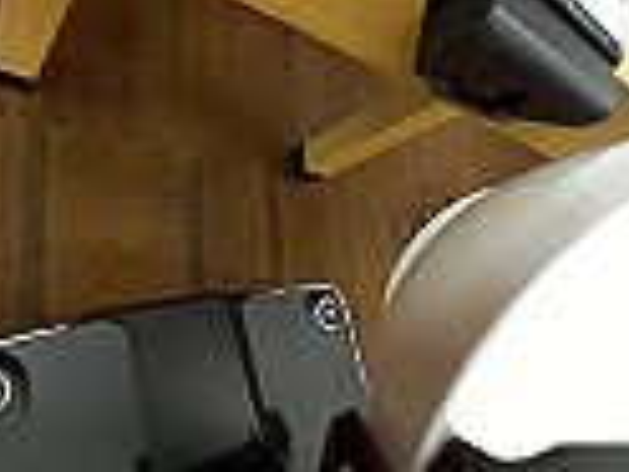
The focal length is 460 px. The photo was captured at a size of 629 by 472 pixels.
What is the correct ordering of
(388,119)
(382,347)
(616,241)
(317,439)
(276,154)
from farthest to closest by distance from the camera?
1. (276,154)
2. (388,119)
3. (317,439)
4. (382,347)
5. (616,241)

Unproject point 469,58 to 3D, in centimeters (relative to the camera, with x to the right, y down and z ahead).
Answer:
(12.2, -14.1, 36.6)

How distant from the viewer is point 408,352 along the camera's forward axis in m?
0.117

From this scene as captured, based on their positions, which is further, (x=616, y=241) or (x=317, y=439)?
(x=317, y=439)

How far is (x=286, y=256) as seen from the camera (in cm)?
118.4

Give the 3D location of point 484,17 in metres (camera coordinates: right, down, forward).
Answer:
(0.120, -0.154, 0.326)

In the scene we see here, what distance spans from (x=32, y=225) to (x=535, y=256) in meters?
0.924

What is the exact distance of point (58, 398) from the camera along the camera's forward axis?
1.872 feet

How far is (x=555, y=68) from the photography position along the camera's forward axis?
1.259 ft

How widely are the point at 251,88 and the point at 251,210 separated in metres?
0.331

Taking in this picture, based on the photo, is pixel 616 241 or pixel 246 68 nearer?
pixel 616 241

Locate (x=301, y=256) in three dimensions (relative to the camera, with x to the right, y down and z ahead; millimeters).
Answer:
(-34, 54, 1215)

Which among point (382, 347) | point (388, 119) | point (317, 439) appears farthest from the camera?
point (388, 119)

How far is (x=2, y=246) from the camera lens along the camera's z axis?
795mm

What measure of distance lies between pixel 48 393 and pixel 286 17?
20.53 inches

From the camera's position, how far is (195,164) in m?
1.064

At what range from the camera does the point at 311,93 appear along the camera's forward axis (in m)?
1.340

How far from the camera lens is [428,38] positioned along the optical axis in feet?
1.238

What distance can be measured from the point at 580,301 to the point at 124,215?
949mm

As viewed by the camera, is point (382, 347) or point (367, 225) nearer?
point (382, 347)

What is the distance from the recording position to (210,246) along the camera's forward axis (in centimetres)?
105.3

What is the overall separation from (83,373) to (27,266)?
330mm

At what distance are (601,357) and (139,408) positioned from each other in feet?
2.195
